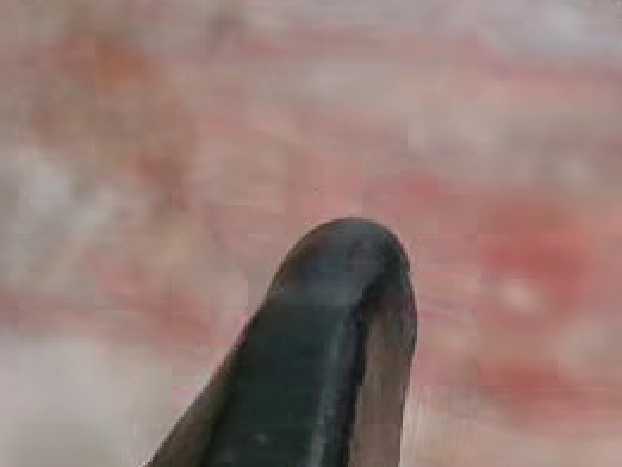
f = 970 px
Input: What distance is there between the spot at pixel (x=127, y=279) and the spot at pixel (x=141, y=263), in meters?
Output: Roughly 0.010 meters.
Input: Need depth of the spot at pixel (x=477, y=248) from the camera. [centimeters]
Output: 31.1 centimeters, roughly.
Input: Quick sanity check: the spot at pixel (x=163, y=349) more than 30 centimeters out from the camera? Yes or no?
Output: no
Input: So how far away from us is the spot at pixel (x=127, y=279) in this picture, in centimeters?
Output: It's 27.0 centimeters away.
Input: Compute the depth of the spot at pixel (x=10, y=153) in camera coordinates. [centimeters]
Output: Estimated at 33.5 centimeters.
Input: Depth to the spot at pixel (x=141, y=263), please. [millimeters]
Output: Maybe 279 millimeters.
